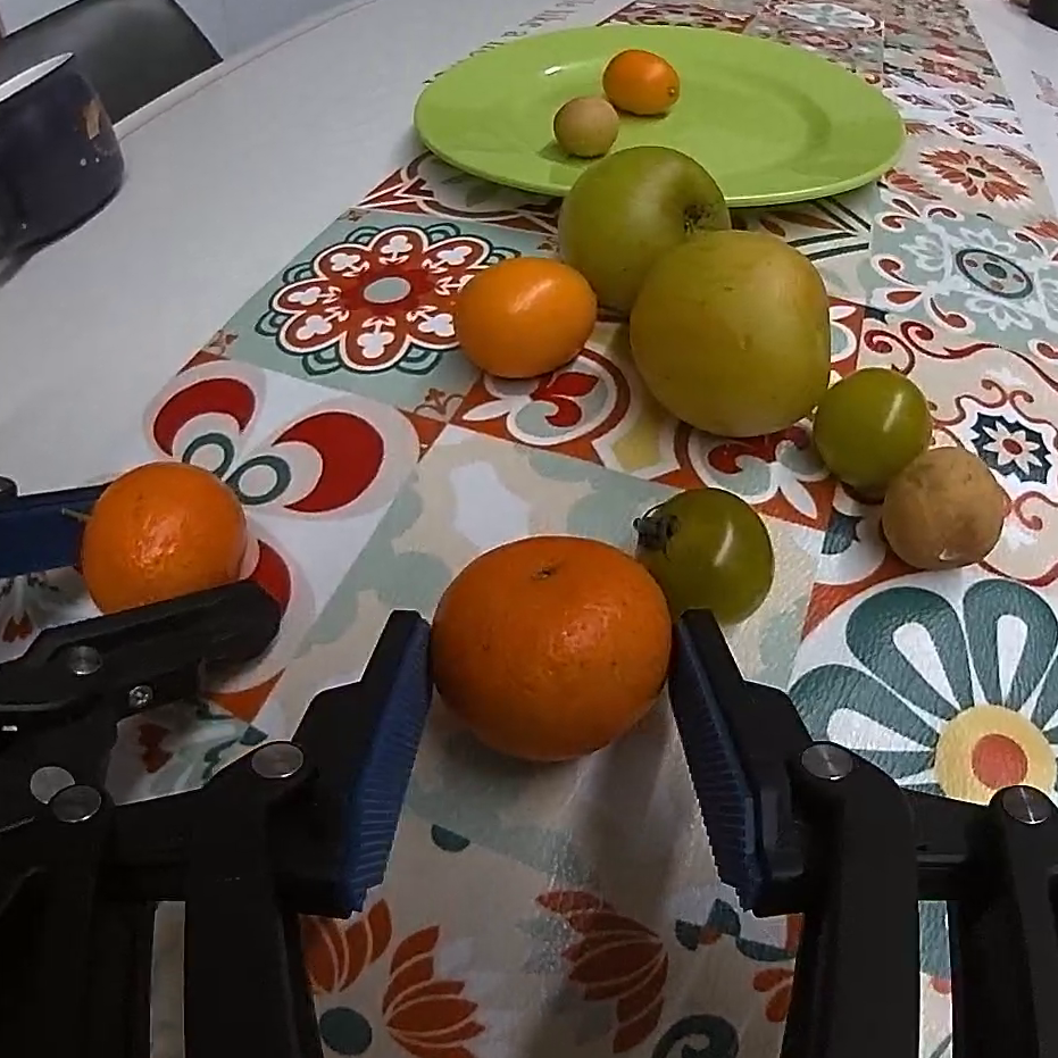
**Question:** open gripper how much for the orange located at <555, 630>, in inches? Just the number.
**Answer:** 1.6

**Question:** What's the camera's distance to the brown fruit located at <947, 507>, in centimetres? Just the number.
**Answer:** 13.1

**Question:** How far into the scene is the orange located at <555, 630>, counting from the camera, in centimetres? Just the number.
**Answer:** 10.6

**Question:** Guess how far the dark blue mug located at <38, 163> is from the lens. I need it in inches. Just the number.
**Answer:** 10.4

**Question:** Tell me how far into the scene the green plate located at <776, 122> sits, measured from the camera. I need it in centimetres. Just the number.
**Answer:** 29.5

